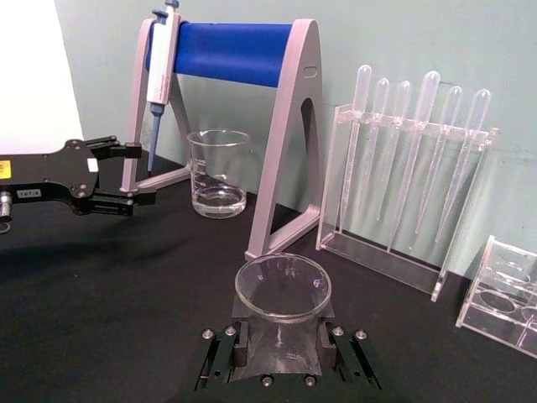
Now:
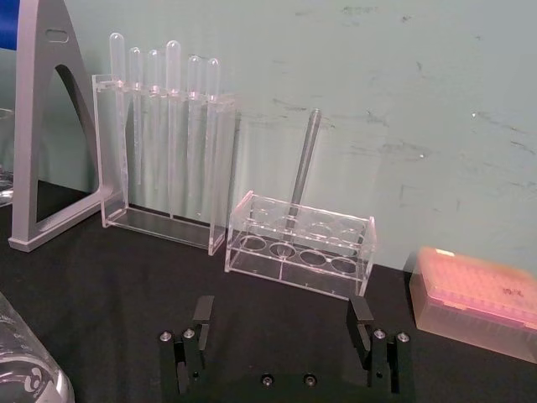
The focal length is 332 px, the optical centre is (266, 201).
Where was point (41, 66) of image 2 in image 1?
[295, 101]
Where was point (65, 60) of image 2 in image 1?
[310, 93]
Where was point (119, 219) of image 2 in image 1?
[329, 243]
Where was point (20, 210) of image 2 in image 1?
[258, 228]
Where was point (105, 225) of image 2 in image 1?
[318, 248]
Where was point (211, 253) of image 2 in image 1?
[434, 299]
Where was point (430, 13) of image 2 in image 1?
out of view
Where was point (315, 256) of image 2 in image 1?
out of view
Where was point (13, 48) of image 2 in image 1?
[274, 85]
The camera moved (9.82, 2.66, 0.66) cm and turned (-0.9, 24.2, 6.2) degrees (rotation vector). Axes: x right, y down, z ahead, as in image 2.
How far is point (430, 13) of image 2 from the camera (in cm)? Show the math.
In image 1: out of view, so can't triangulate
Depth ~ 31.5 cm
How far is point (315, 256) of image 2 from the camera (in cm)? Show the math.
In image 1: out of view, so can't triangulate
Depth ~ 40.5 cm
